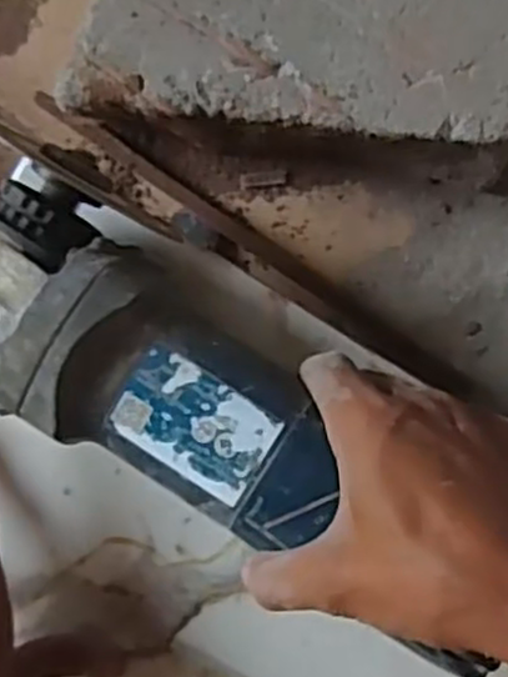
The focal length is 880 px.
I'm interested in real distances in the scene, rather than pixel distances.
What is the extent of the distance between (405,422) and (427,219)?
7.38 inches

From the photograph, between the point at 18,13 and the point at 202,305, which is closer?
the point at 202,305

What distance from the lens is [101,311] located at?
0.312m

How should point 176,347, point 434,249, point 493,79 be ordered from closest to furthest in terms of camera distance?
1. point 176,347
2. point 493,79
3. point 434,249

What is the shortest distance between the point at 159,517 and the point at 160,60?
0.200 meters

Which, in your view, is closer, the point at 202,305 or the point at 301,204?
the point at 202,305

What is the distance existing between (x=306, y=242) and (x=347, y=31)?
11.6cm

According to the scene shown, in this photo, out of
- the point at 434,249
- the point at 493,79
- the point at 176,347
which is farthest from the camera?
the point at 434,249

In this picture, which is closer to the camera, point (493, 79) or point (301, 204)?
point (493, 79)

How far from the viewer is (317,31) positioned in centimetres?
37.6

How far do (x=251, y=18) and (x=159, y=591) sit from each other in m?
0.251

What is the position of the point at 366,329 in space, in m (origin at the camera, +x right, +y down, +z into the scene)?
(0.057, -0.005, 0.442)

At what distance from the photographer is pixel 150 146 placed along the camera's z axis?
0.465 m

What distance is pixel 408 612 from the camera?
0.864 feet

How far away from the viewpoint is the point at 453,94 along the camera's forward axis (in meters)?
0.367

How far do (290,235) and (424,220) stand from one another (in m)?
0.070

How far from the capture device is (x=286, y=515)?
1.014 ft

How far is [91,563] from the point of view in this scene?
0.390m

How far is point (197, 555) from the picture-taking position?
381 mm

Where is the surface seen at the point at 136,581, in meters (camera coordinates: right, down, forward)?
(-0.051, 0.106, 0.386)

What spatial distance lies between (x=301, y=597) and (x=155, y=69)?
0.772 feet

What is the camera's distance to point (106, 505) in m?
0.390

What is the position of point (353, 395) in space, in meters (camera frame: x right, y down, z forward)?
(0.034, 0.019, 0.298)
